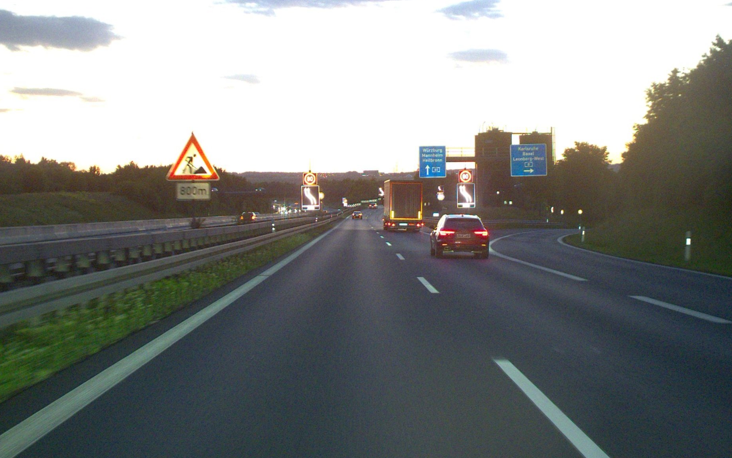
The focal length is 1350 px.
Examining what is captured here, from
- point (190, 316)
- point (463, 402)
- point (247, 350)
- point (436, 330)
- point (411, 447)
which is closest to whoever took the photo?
point (411, 447)

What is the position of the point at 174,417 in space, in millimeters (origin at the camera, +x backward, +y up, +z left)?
(-9861, -1363, 1394)

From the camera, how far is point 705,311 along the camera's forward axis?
20.7 meters

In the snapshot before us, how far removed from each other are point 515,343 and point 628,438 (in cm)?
645

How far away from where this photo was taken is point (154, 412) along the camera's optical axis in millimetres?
10147

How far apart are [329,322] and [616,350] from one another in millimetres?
4756

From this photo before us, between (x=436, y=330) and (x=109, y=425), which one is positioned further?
(x=436, y=330)

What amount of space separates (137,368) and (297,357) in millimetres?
1969

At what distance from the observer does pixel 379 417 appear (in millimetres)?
9998

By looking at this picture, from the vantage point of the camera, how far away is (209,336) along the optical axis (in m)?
16.2

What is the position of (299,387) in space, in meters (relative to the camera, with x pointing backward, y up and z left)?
(-11.54, -1.34, 0.57)

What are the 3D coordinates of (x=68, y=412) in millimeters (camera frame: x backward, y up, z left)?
(-10085, -1356, 2220)

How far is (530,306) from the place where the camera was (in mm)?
21741

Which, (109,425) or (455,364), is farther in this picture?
(455,364)

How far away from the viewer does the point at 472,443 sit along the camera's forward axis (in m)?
8.85

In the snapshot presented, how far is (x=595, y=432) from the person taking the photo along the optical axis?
9.32m

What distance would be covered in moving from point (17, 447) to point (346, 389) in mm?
3443

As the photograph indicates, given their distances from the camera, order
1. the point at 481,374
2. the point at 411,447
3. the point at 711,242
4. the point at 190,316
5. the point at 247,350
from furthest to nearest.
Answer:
1. the point at 711,242
2. the point at 190,316
3. the point at 247,350
4. the point at 481,374
5. the point at 411,447

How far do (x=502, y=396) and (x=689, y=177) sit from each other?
61100 millimetres

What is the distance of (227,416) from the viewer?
393 inches

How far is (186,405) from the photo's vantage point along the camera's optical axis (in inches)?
410

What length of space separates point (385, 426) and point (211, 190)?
21.0 metres

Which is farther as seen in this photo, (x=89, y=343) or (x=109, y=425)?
(x=89, y=343)
